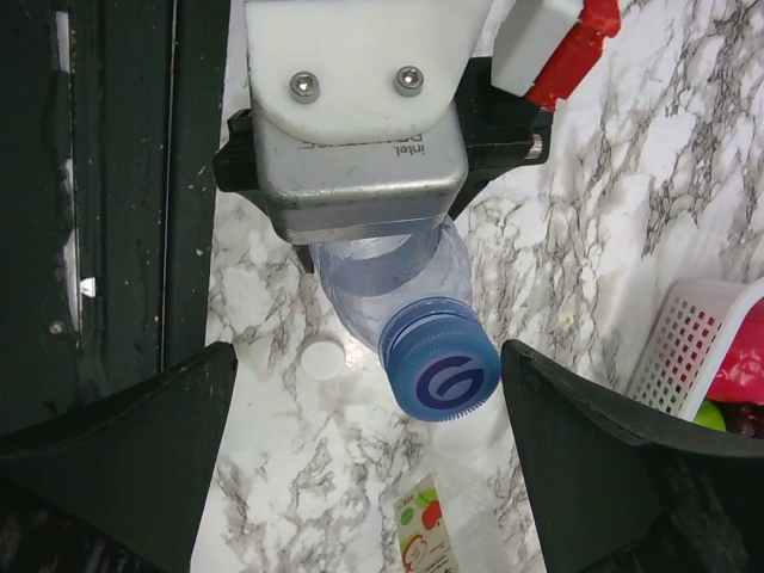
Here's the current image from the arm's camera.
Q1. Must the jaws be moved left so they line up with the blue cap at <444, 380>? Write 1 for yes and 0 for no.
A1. 0

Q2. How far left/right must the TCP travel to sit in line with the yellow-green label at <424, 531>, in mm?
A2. Right by 40 mm.

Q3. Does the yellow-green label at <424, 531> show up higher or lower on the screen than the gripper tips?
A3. Lower.

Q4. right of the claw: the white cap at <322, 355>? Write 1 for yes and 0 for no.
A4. 0

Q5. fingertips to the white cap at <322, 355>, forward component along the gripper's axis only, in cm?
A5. 13.9 cm.

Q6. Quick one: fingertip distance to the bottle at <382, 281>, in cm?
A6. 2.3 cm.

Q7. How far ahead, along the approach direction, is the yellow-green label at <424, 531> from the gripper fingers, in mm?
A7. 17 mm.

